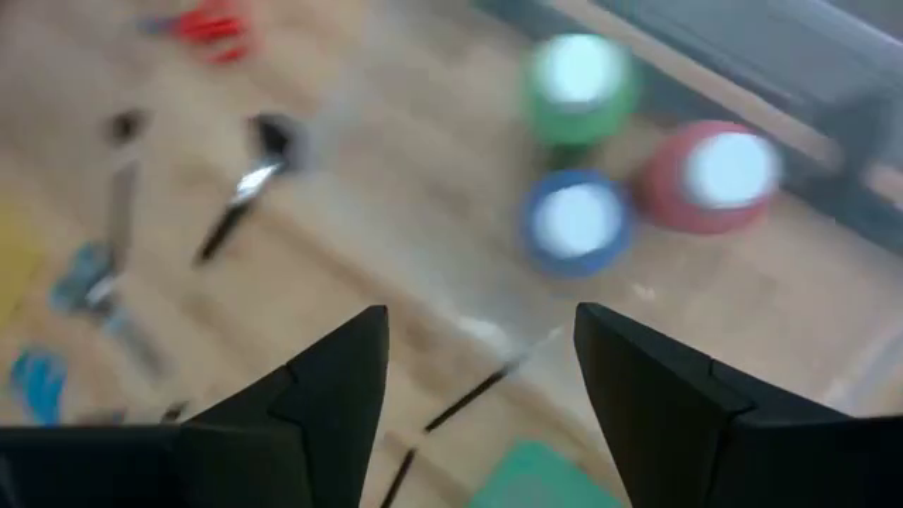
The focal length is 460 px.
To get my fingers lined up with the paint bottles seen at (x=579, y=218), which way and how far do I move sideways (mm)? 40 millimeters to the right
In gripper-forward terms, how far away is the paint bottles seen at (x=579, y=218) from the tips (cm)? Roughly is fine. 8 centimeters
